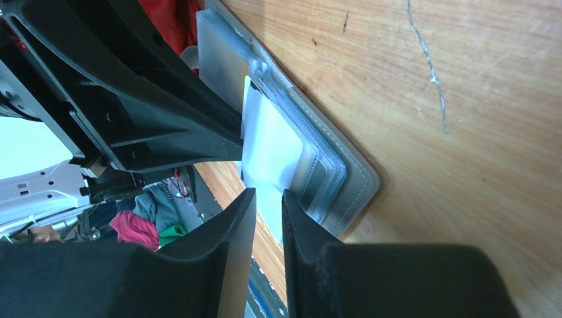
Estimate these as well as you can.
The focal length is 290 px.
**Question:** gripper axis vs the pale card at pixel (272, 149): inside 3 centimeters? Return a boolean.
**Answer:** true

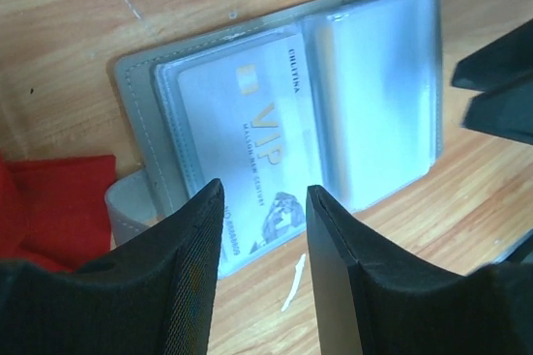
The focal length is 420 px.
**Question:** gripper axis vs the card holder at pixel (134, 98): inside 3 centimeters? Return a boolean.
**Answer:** false

